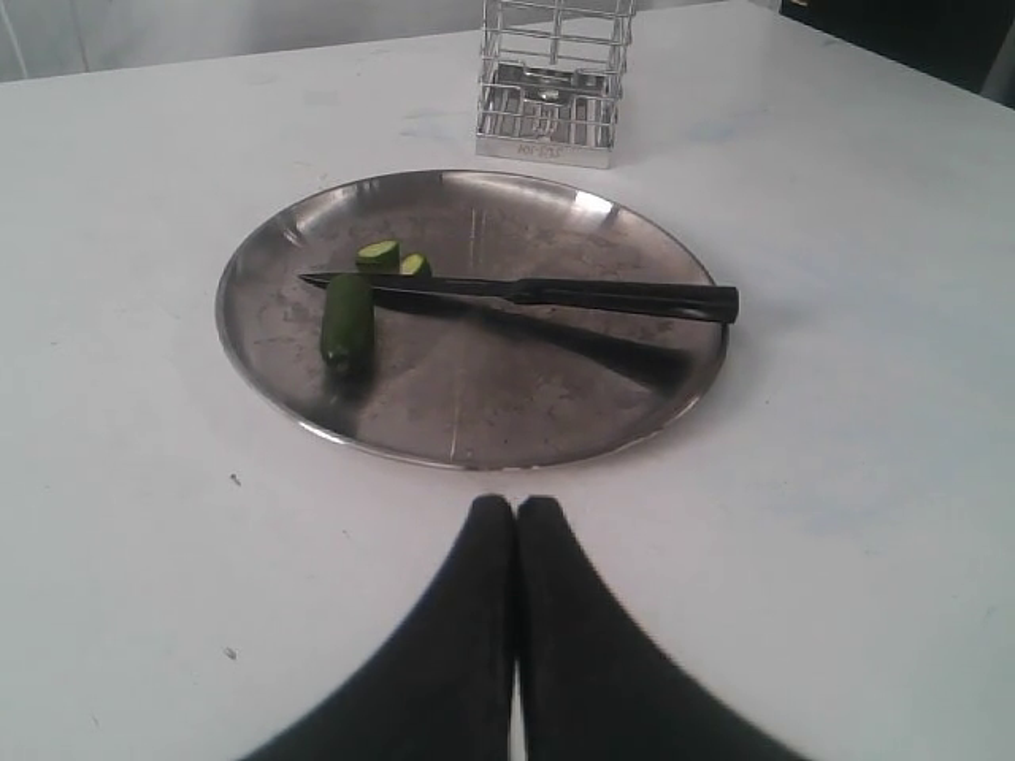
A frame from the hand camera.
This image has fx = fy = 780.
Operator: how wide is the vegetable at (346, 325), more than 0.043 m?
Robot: No
